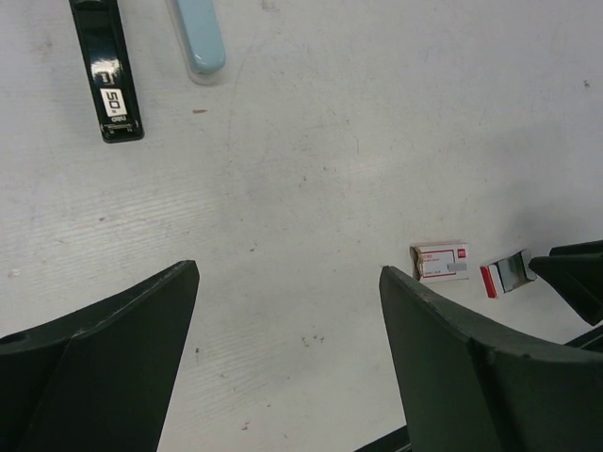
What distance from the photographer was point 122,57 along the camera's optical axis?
11.10 inches

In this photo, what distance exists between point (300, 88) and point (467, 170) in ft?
0.696

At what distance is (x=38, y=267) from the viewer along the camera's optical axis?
0.910 ft

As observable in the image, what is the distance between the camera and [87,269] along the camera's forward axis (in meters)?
0.288

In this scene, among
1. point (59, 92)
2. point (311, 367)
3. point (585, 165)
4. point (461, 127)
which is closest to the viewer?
point (59, 92)

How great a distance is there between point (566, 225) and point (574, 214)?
21 mm

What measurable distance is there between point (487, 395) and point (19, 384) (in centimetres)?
7.6

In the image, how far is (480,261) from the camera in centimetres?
41.6

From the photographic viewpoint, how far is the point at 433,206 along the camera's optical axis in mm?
400

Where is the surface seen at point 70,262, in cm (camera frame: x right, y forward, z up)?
(-17.8, 28.5, -2.5)

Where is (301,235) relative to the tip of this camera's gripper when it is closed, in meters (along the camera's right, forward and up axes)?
(0.006, 0.200, 0.012)

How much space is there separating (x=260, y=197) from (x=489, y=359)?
0.289m

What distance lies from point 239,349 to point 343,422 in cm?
12.6

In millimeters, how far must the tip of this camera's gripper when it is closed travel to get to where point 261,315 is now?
194

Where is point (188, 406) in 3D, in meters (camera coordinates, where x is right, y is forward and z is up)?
(-0.092, 0.307, -0.147)

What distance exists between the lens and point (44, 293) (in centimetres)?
27.8

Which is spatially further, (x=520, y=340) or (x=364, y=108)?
(x=364, y=108)

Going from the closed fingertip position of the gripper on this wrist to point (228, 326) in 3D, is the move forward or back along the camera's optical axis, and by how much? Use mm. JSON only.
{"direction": "forward", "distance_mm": 172}

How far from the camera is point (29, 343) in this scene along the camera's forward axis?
0.069m

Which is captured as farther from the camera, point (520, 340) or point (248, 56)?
point (248, 56)

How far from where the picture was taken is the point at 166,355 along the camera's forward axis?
117mm

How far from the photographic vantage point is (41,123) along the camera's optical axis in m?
0.285

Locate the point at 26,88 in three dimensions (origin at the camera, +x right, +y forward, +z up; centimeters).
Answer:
(-21.1, 28.3, 11.0)

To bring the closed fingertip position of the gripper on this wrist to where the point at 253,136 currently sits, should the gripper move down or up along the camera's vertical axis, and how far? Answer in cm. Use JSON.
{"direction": "up", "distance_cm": 10.4}

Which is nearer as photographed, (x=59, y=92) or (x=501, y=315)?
(x=59, y=92)

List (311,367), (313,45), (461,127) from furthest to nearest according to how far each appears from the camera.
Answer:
1. (461,127)
2. (313,45)
3. (311,367)

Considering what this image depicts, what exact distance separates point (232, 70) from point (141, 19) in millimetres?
85
